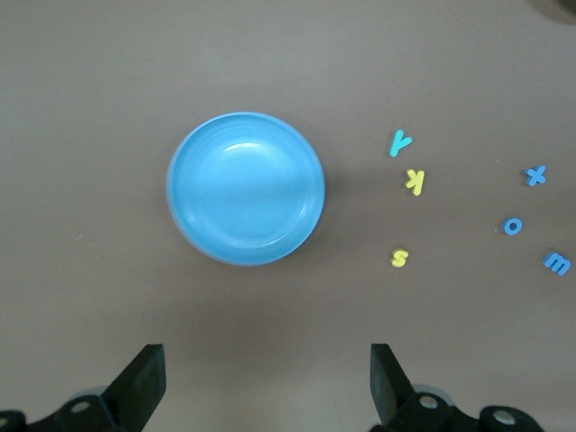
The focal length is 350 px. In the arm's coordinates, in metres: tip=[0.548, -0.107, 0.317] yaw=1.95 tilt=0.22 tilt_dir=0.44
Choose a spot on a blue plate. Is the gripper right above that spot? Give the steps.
Blue plate: pixel (245, 184)
Where the gripper would land: (279, 194)
Gap right in the image ≈ -0.043 m
Gap up in the image ≈ 0.015 m
Image right, in the arm's axes = (cos(yaw), sin(yaw)) = (cos(1.95), sin(1.95)) = (-0.370, 0.929)
Image up, in the arm's axes = (-sin(yaw), cos(yaw)) = (-0.929, -0.370)
Move = gap right × image right + gap up × image up = -0.043 × (-0.370, 0.929) + 0.015 × (-0.929, -0.370) = (0.002, -0.045) m
New position = tip + move = (0.548, -0.107) + (0.002, -0.045) = (0.550, -0.152) m
Distance to move = √(0.002² + (-0.045)²) = 0.045 m
Lined up (within 0.02 m)? 0.045 ≥ 0.02, so no
